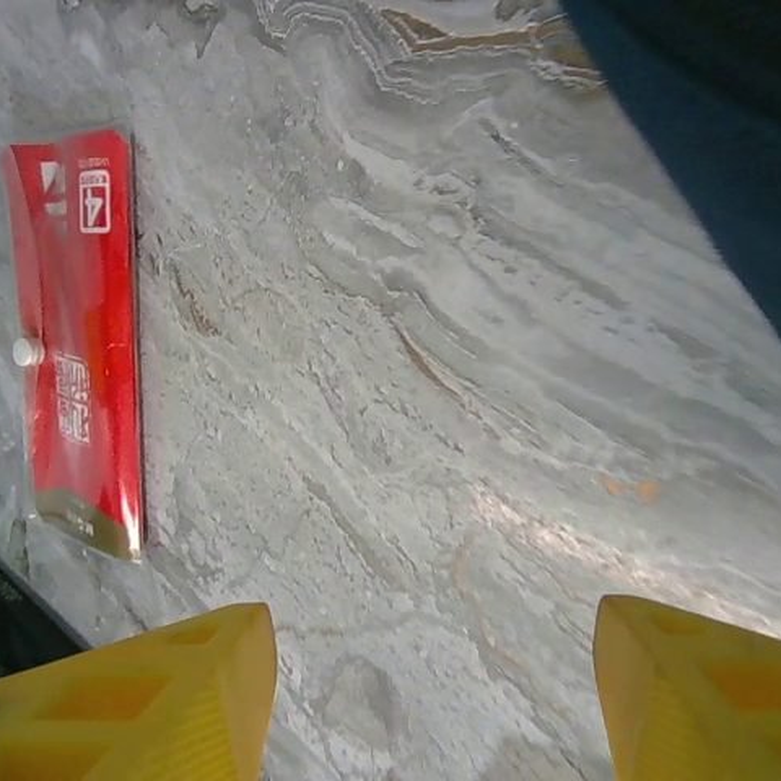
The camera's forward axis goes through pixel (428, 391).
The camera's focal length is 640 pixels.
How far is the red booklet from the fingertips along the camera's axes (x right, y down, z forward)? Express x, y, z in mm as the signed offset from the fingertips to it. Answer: [-138, -114, 147]
